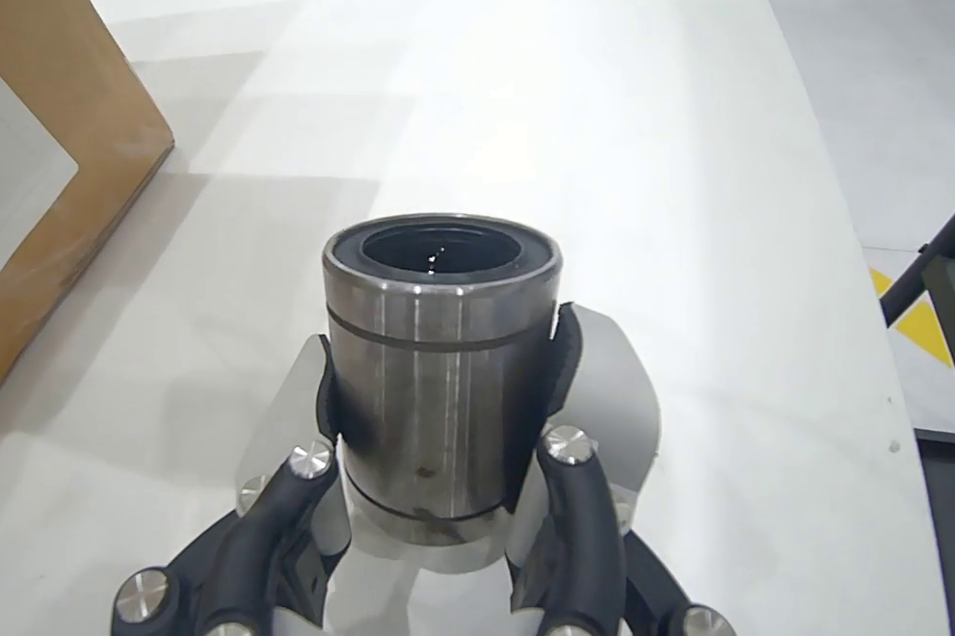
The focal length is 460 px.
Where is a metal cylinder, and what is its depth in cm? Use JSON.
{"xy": [438, 305], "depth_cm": 8.6}
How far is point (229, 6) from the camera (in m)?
0.373
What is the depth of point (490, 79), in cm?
25.3
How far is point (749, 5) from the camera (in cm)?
25.7
